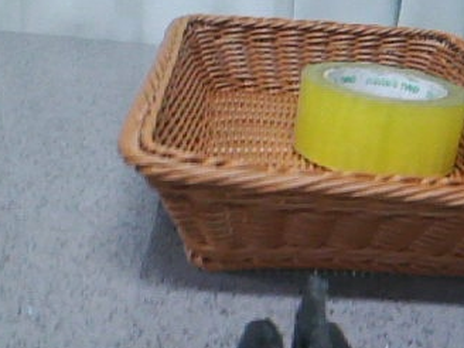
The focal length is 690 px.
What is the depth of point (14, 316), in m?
0.294
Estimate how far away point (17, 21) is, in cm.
73.8
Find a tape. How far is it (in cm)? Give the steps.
Location: (372, 118)
Opposite edges: (297, 109), (463, 130)
Span in pixels = √((463 − 297)² + (130 − 109)²) = 167 px
Physical span ≈ 10.5 cm
Distance from the camera = focal length × physical span ÷ span in pixels = 690 × 10.5 ÷ 167 = 43.4 cm
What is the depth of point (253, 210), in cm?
30.3
